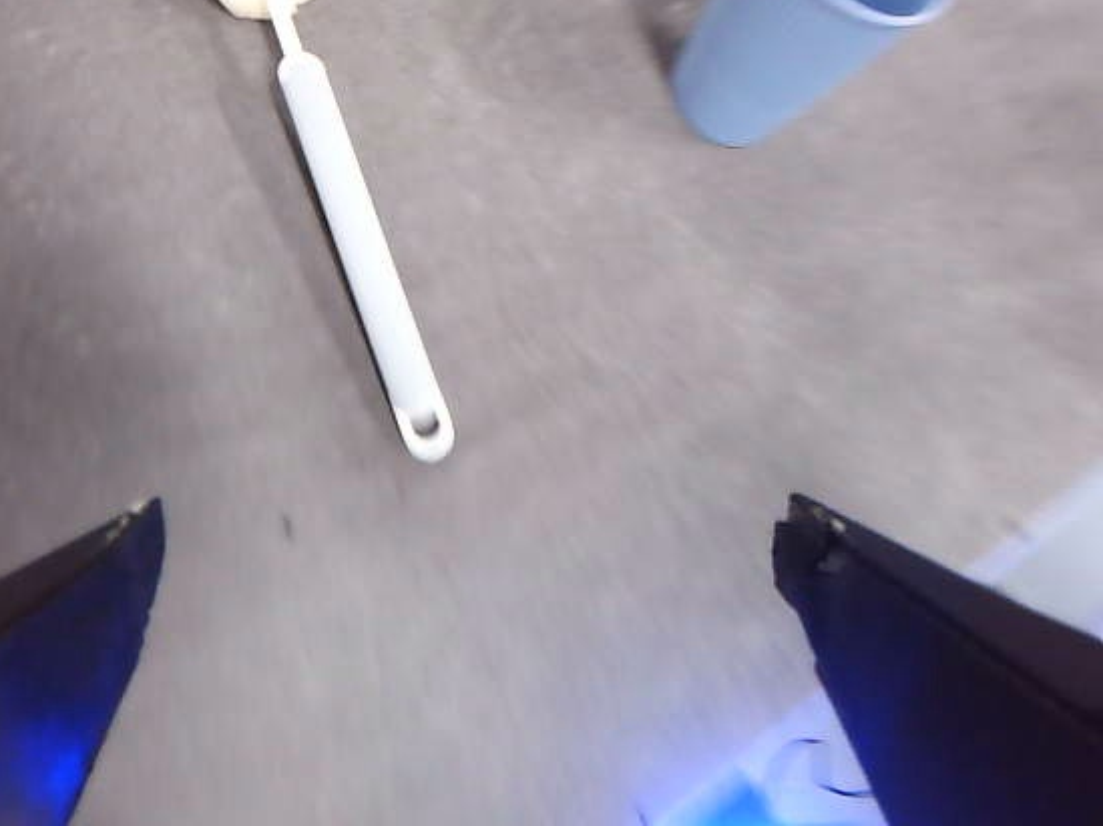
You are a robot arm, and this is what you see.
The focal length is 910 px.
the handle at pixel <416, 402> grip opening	2 centimetres
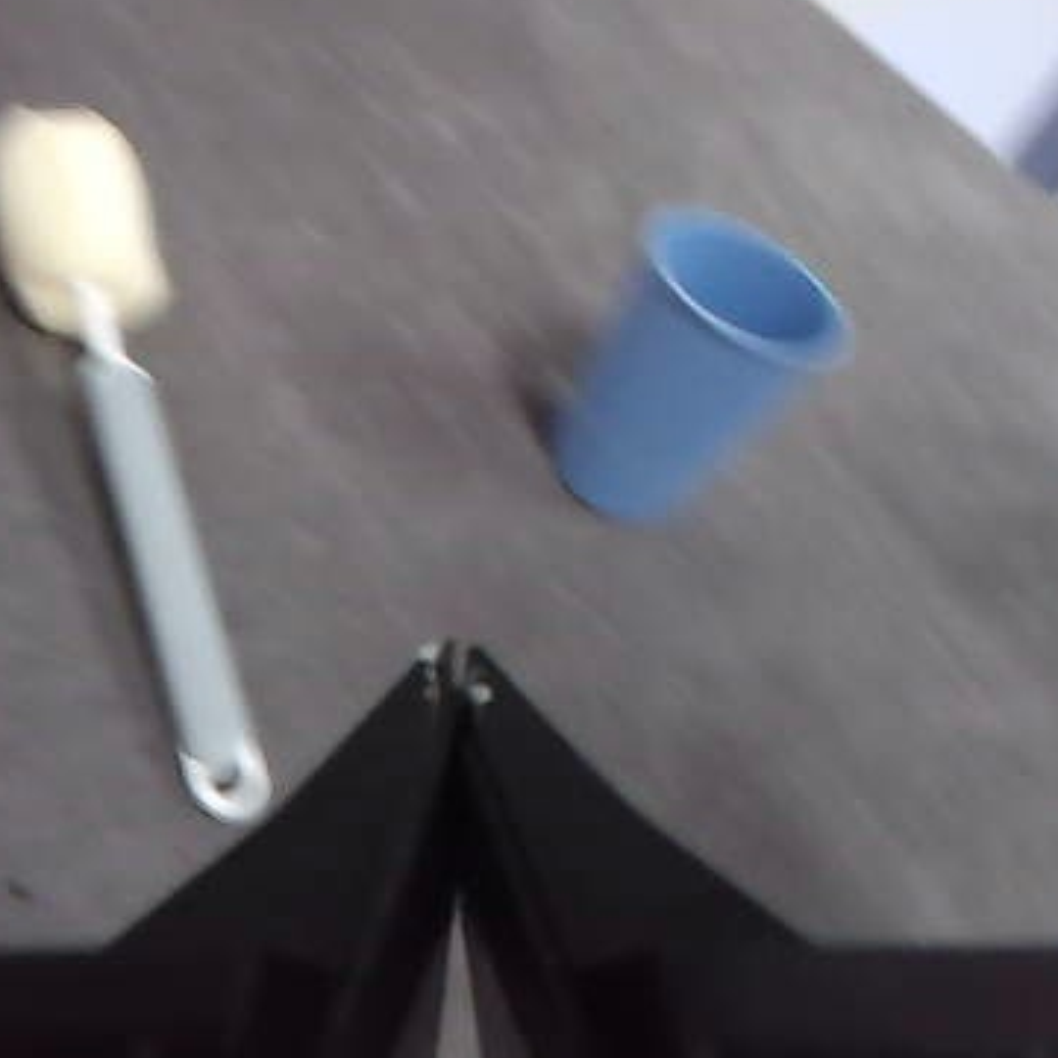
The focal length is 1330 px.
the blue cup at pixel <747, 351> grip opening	7 centimetres
